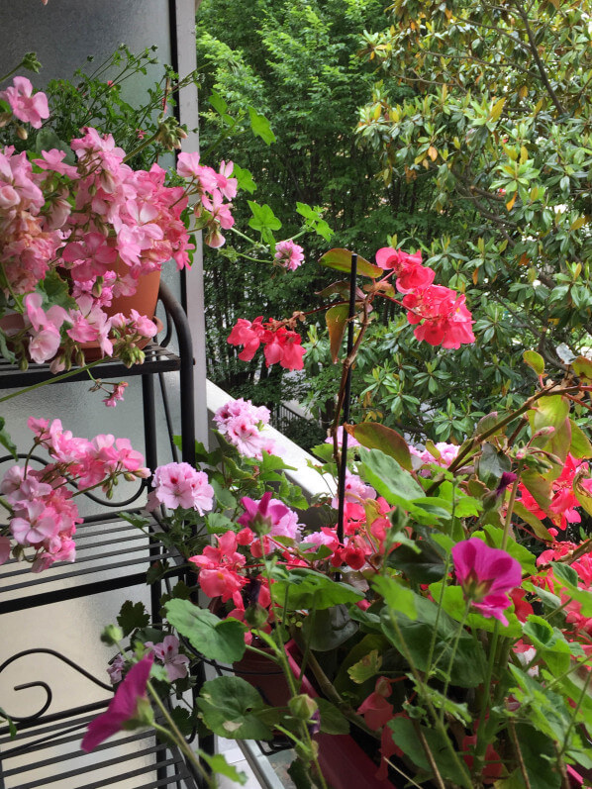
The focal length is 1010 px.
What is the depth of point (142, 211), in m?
1.202
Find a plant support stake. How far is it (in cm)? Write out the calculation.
Location: (345, 399)
Edges: (340, 542), (353, 252)
Apparent size = √((353 - 340)² + (542 - 252)²) = 290 px
True size ≈ 31.0 cm
Depth = focal length · true size / apparent size = 1010 · 31.0 / 290 = 108.0 cm
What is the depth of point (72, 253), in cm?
117.4
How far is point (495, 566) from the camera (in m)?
0.813
